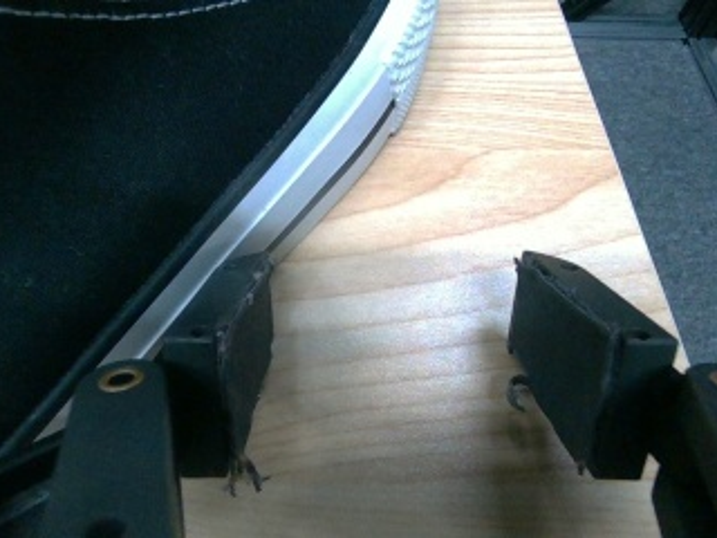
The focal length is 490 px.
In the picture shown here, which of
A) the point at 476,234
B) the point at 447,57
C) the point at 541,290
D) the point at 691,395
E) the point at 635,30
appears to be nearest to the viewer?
the point at 691,395

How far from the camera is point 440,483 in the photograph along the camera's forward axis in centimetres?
9.7

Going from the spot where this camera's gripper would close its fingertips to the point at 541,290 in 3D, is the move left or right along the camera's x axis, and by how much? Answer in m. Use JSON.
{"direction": "right", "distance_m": 0.026}

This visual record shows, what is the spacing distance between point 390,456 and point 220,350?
5.0 cm

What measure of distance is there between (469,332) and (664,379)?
4.7cm

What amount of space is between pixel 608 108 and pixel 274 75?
1115 mm

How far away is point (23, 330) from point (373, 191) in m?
0.085

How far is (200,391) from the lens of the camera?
0.218 feet

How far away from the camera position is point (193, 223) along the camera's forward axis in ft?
0.315

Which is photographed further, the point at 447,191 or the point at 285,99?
the point at 447,191

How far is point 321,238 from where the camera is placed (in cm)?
12.3

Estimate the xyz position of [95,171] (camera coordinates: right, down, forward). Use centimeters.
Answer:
(-4.3, -1.6, 7.8)

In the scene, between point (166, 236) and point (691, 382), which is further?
point (166, 236)

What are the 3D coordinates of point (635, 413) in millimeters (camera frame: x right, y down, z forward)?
(39, 20, 69)

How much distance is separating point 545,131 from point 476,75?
1.17 inches

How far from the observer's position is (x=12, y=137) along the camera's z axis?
0.066 m

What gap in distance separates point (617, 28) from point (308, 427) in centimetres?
137.8

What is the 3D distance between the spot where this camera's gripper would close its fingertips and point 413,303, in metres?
0.008

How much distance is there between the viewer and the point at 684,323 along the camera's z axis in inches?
31.02

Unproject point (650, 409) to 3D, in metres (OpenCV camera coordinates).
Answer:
(0.041, 0.020, 0.069)

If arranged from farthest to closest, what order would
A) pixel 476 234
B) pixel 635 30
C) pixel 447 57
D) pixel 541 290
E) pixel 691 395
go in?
pixel 635 30 > pixel 447 57 > pixel 476 234 > pixel 541 290 > pixel 691 395

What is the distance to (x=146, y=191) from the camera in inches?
3.39

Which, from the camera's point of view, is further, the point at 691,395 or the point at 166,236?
the point at 166,236

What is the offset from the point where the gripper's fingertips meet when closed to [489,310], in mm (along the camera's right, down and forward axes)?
(25, 3, 2)

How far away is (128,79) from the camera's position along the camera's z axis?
0.076 m

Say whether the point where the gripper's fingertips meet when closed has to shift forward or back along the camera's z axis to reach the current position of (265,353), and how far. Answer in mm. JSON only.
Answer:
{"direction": "back", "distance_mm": 18}

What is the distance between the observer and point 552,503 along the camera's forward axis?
0.313 feet
